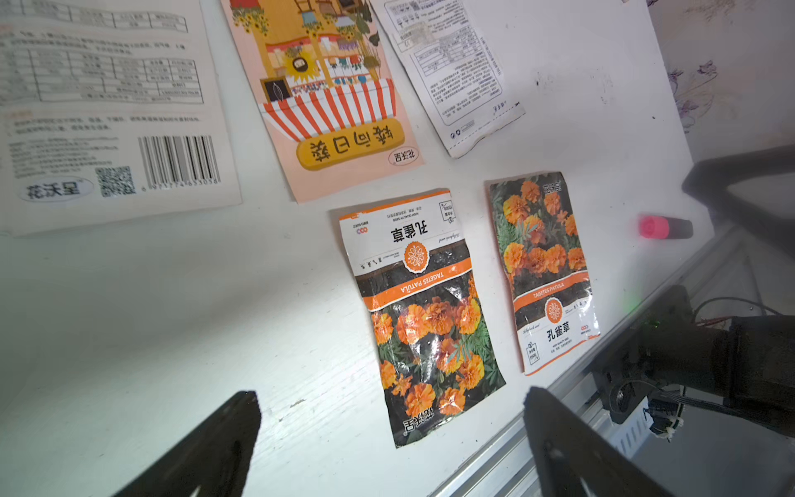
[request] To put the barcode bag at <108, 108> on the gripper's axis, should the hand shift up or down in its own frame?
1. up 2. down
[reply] 1
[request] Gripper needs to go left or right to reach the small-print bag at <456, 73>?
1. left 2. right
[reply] 2
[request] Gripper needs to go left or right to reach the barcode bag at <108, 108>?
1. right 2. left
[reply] 2
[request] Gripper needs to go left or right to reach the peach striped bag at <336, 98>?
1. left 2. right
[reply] 1
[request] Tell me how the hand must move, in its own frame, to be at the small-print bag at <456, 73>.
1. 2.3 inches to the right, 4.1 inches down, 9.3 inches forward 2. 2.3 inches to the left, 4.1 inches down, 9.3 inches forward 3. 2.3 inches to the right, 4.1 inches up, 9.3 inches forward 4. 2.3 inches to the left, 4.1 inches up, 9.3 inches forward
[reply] 3
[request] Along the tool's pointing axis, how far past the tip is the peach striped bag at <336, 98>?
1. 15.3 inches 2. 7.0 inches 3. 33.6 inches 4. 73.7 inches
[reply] 2
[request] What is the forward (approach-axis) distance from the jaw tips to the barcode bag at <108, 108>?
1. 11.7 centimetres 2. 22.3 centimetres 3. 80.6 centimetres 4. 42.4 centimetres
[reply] 1
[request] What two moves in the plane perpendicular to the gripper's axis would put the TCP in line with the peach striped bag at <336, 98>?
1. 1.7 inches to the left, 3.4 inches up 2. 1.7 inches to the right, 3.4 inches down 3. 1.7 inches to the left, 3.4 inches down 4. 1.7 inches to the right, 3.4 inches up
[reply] 1
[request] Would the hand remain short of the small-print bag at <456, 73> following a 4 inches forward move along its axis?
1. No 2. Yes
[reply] 2
